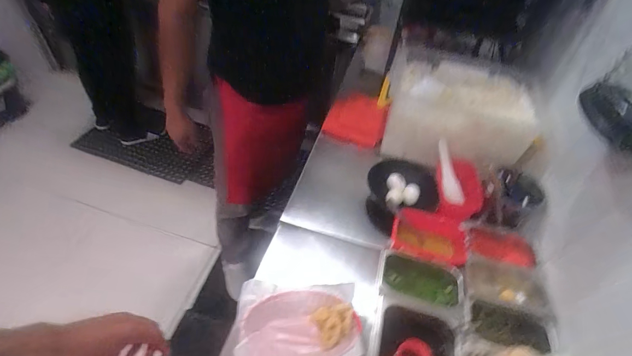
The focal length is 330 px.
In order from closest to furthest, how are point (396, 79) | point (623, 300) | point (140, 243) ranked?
point (623, 300), point (396, 79), point (140, 243)

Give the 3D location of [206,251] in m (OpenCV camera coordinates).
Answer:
(-0.553, 0.370, 1.677)

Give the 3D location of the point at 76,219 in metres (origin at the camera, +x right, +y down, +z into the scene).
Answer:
(-1.311, 0.229, 1.813)

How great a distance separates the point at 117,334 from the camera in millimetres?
451

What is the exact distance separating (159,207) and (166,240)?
18.2cm

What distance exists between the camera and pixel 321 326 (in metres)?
0.65

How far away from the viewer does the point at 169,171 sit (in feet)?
6.41

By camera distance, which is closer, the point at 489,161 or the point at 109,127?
the point at 489,161

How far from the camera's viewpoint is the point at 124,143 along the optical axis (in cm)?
207.6

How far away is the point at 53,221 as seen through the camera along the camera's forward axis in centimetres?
182.4

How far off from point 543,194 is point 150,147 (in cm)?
203.3

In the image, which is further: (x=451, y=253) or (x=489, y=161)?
(x=489, y=161)

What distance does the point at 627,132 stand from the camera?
0.55 m

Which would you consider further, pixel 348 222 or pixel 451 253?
pixel 348 222

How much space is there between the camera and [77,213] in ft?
5.92

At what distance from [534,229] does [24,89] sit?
257.7 centimetres

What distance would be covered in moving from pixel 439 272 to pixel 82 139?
2.18 meters

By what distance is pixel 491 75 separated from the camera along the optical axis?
999mm

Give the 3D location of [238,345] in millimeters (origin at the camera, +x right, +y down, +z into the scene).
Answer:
(-136, 294, 580)

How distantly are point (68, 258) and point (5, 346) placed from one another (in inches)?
68.11

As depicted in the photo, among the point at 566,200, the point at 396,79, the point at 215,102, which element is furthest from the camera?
the point at 396,79

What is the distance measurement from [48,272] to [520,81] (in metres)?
2.37

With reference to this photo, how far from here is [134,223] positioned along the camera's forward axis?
1.75m
